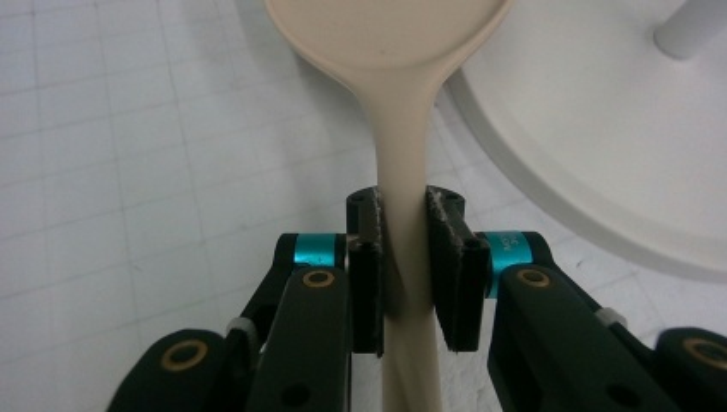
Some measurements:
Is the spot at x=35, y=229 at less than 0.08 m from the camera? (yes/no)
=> no
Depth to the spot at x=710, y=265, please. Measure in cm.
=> I'd estimate 13 cm.
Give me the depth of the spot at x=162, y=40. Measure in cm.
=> Its depth is about 15 cm.
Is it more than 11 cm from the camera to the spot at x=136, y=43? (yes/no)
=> yes
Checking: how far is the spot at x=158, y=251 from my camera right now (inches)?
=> Around 5 in.
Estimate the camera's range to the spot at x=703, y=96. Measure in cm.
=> It's roughly 15 cm from the lens.
